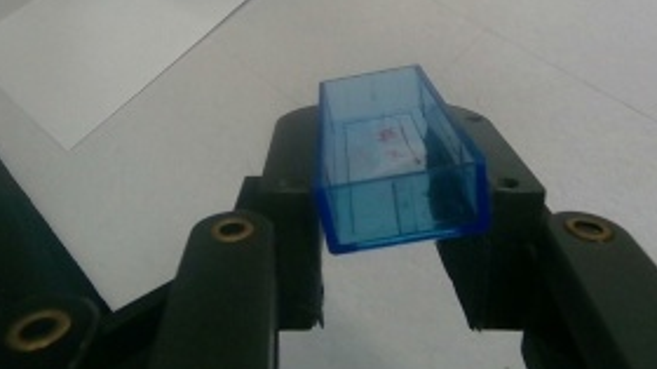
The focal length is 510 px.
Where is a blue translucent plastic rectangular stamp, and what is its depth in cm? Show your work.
Location: (400, 186)
Edges: (318, 168), (473, 145)
Apparent size = sqrt((473 - 318)^2 + (168 - 145)^2) = 157 px
True size: about 2.5 cm
Depth = focal length * true size / apparent size = 510 * 2.5 / 157 = 8.1 cm
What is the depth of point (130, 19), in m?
0.270
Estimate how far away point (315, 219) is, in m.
0.079
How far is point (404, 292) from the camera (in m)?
0.180
